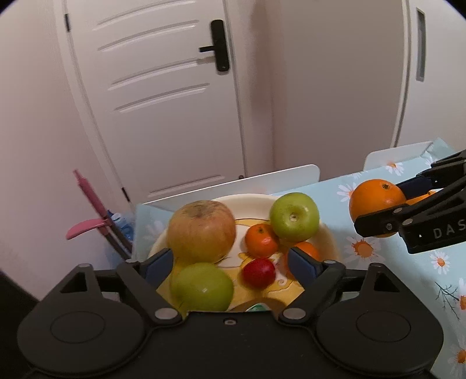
Give the 3D distance separating the green apple at pixel (202,285) and the little red fruit at pixel (259,272). It's about 5.9 cm.
The little red fruit at pixel (259,272) width? About 3.5 cm, judging by the image.
Can you see whether the green apple at pixel (202,285) or the big brownish apple at pixel (201,230) is farther from the camera? The big brownish apple is the farther one.
What's the z-distance of the little red fruit at pixel (259,272) from the camera? 20.0 cm or so.
